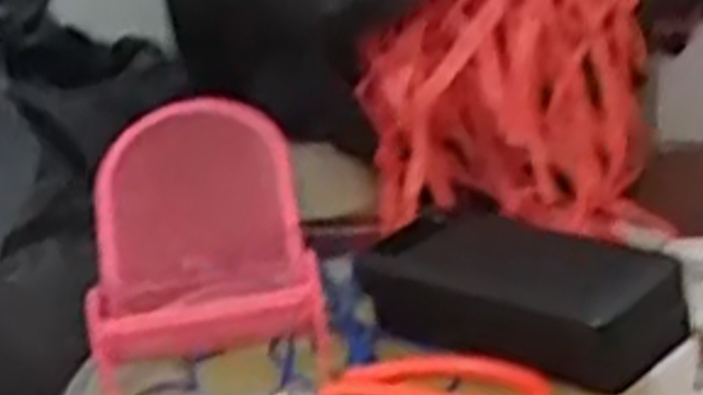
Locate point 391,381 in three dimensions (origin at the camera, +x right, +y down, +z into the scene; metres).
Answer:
(0.019, 0.086, 0.659)

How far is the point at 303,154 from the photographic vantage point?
2.902 feet

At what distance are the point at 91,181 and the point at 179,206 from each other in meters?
0.05

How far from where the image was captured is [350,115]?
88.8 centimetres

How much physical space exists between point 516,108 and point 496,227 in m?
0.15

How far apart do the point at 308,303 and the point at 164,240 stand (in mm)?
149

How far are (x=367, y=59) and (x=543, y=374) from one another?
0.901ft

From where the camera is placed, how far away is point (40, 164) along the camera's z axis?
0.80m

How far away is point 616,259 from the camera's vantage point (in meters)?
0.67

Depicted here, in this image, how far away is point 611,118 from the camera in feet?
3.11

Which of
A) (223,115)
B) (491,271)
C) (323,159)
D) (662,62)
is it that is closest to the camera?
(491,271)

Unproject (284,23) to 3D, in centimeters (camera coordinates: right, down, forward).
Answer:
(-4.0, -10.4, 85.0)

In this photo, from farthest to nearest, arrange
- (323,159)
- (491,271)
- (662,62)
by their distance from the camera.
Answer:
(662,62), (323,159), (491,271)

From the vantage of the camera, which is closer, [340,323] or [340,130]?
[340,323]

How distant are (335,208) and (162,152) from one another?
0.17 m

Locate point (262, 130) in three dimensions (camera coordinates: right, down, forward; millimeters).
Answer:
(-48, -36, 769)

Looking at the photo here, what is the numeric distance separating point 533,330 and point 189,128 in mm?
227

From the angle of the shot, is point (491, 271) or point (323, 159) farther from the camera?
point (323, 159)

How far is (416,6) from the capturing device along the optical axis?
839 millimetres

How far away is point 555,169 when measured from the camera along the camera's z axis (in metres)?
0.89

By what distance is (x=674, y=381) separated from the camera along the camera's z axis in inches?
26.11

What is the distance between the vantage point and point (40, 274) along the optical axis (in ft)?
2.52

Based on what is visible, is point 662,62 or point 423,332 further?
point 662,62
